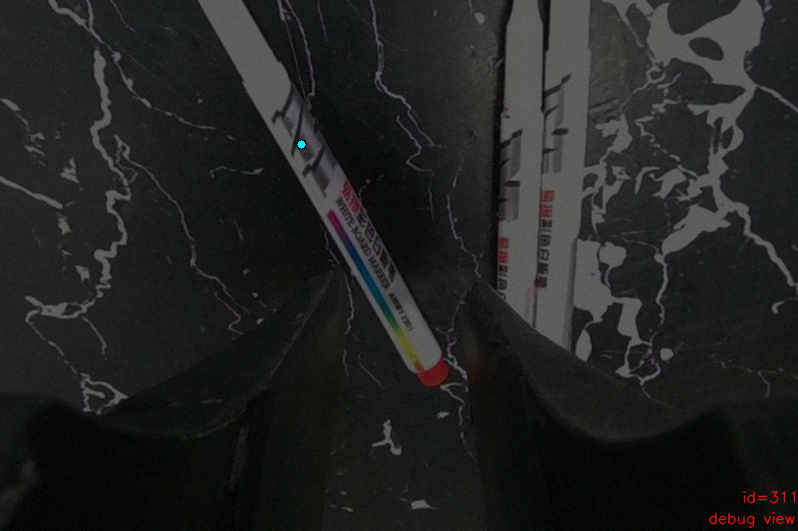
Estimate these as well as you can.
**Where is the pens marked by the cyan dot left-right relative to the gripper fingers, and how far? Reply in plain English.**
Looks like 2 centimetres to the left.

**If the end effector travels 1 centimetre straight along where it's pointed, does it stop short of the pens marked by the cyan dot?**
Yes

